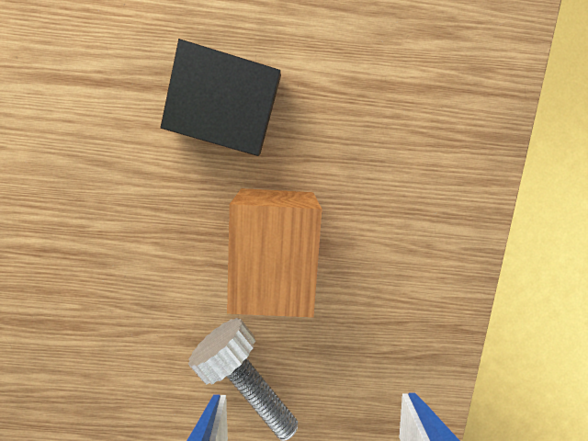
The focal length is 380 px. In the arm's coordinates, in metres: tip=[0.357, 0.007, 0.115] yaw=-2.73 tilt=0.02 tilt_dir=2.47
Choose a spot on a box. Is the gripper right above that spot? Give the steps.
Box: pixel (220, 97)
Going straight down, the gripper lands at: (301, 296)
Gap right in the picture ≈ -0.051 m
Gap up in the picture ≈ 0.118 m
Picture right, in the arm's axes = (cos(yaw), sin(yaw)) = (cos(-2.73), sin(-2.73)) = (-0.916, -0.400)
Picture up, in the arm's axes = (-sin(yaw), cos(yaw)) = (0.400, -0.916)
Move = gap right · picture right + gap up · picture up = -0.051 · (-0.916, -0.400) + 0.118 · (0.400, -0.916) = (0.094, -0.088) m
Goal = tip + move = (0.357, 0.007) + (0.094, -0.088) = (0.451, -0.081) m
Distance to move = √(0.094² + (-0.088)²) = 0.129 m
Lined up (within 0.02 m)? 0.129 ≥ 0.02, so no
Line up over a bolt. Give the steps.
Bolt: pixel (229, 356)
Going straight down, the gripper lands at: (301, 296)
Gap right in the picture ≈ -0.047 m
Gap up in the picture ≈ -0.051 m
Picture right, in the arm's axes = (cos(yaw), sin(yaw)) = (cos(-2.73), sin(-2.73)) = (-0.916, -0.400)
Picture up, in the arm's axes = (-sin(yaw), cos(yaw)) = (0.400, -0.916)
Move = gap right · picture right + gap up · picture up = -0.047 · (-0.916, -0.400) + (-0.051) · (0.400, -0.916) = (0.023, 0.066) m
Goal = tip + move = (0.357, 0.007) + (0.023, 0.066) = (0.380, 0.073) m
Distance to move = √(0.023² + 0.066²) = 0.070 m
Lined up before the move (within 0.02 m)? 0.070 ≥ 0.02, so no
